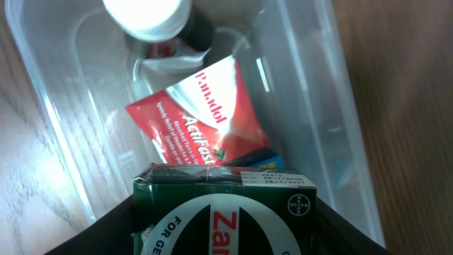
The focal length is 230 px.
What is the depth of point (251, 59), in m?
0.20
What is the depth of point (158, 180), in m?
0.07
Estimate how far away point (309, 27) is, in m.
0.20
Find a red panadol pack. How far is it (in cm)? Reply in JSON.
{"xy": [195, 117], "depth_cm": 15.9}
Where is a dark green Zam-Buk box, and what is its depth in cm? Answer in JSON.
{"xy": [213, 210], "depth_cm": 7.5}
